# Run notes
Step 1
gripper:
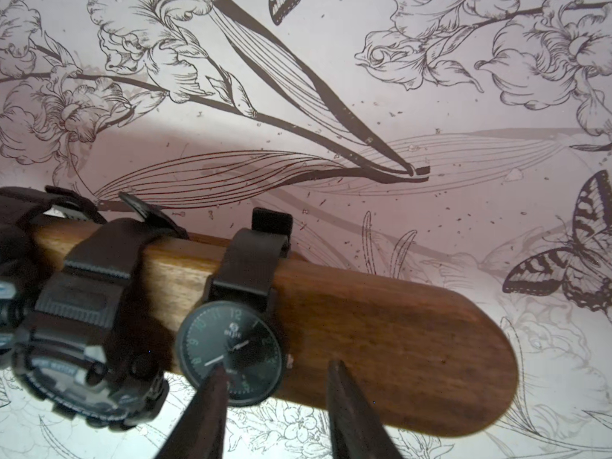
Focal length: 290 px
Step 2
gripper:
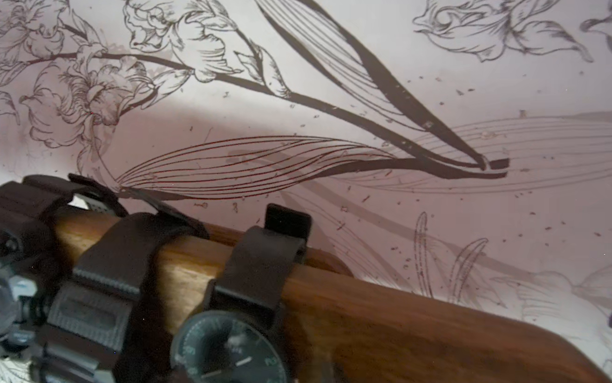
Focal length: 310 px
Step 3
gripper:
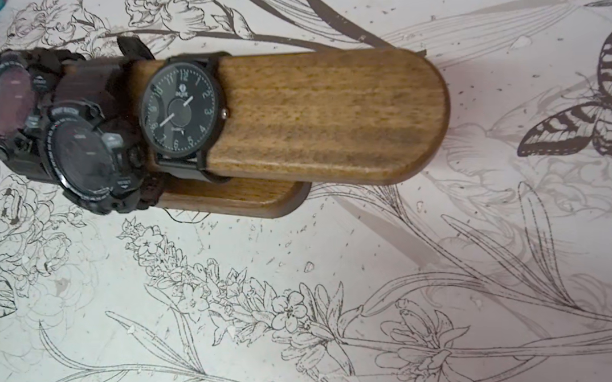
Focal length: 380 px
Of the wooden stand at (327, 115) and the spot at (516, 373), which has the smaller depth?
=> wooden stand at (327, 115)
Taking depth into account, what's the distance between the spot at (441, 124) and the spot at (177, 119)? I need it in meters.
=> 0.108
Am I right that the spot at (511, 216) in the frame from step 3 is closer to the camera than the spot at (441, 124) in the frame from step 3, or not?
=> No.
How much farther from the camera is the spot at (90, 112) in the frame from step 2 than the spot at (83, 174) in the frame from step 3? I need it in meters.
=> 0.035
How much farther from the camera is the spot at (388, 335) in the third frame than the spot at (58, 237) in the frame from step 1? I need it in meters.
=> 0.098
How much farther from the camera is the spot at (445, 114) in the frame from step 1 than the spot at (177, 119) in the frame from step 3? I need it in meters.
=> 0.028
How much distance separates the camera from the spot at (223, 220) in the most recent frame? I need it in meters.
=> 0.245
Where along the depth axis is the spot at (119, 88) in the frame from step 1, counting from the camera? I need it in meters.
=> 0.197
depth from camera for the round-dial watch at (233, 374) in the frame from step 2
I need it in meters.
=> 0.093
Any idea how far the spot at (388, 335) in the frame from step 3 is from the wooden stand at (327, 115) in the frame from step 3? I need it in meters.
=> 0.113
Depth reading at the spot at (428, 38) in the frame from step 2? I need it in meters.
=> 0.192
